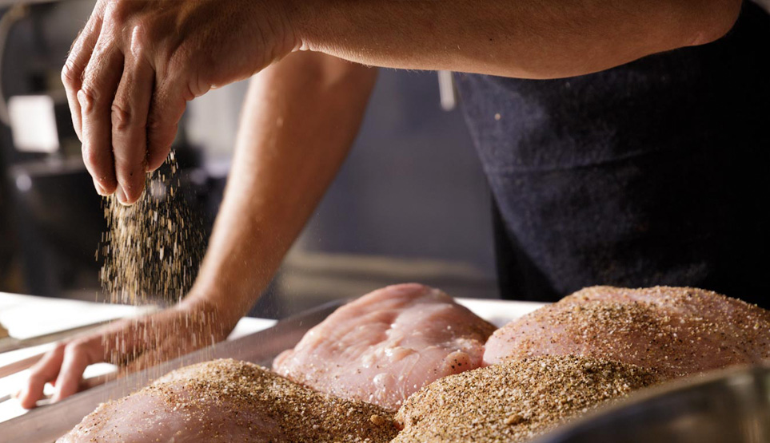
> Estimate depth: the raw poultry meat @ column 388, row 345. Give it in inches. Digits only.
24.6
